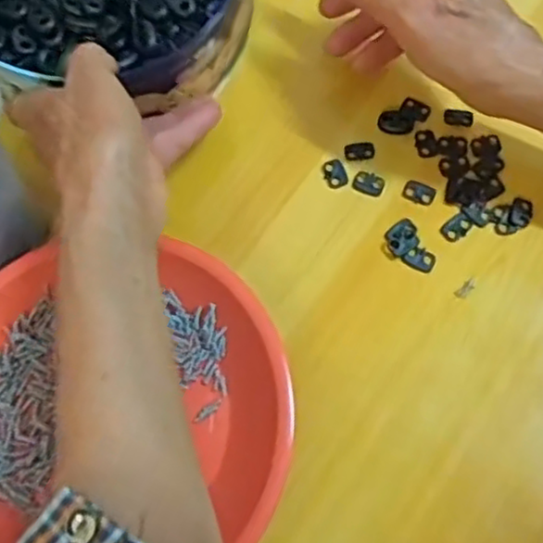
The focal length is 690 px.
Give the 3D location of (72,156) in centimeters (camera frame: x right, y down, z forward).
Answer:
(-9.1, -5.3, 31.2)

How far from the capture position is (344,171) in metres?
0.417

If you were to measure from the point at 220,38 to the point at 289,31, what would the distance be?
0.215 feet

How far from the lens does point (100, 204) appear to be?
0.991 feet

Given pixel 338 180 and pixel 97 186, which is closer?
pixel 97 186

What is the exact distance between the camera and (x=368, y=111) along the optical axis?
429 millimetres

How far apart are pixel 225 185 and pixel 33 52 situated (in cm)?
13.6

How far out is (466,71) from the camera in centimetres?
33.3

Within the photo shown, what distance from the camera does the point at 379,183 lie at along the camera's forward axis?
412 mm

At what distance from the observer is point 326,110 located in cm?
43.4

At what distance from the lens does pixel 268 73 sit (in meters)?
0.441

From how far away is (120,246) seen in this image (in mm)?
301

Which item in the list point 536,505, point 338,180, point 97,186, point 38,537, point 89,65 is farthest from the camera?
point 338,180

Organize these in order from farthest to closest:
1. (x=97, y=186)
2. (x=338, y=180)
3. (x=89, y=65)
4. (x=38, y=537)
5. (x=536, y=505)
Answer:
(x=338, y=180) > (x=536, y=505) > (x=89, y=65) > (x=97, y=186) > (x=38, y=537)

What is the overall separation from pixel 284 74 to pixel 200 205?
0.337ft

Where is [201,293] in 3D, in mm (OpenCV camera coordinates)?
(-39, 11, 387)

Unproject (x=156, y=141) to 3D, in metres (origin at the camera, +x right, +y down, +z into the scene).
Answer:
(-0.065, -0.074, 0.384)

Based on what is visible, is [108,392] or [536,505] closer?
[108,392]

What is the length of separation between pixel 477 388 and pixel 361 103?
187mm

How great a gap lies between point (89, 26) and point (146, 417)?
23.2 centimetres

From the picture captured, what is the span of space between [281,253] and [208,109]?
0.095 metres

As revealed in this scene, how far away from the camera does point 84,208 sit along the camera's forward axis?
302mm

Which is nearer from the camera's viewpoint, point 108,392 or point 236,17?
point 108,392
